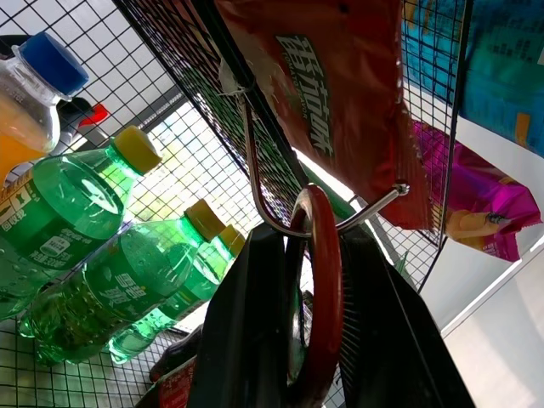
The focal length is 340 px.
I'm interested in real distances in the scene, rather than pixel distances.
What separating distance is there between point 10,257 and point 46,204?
0.116ft

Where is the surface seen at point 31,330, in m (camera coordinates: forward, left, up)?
(0.234, 0.170, -0.088)

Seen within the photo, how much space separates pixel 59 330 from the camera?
9.16 inches

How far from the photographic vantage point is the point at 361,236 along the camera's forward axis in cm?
8.3

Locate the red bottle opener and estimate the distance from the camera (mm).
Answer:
[316, 288], 62 mm

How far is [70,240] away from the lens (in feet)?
0.618

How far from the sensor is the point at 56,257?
7.49 inches

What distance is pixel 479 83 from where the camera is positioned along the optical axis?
8.01 inches

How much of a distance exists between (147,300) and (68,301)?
2.15 inches

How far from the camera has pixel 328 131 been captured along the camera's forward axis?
104 mm

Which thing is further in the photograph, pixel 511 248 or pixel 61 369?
pixel 511 248

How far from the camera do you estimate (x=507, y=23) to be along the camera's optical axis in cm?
17.2

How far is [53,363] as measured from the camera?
0.236 metres

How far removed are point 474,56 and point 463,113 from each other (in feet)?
0.146

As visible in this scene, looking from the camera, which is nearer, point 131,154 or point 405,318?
point 405,318

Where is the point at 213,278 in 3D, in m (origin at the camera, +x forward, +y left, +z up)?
(0.311, 0.054, -0.068)

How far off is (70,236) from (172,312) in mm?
141

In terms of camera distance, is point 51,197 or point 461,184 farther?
point 461,184
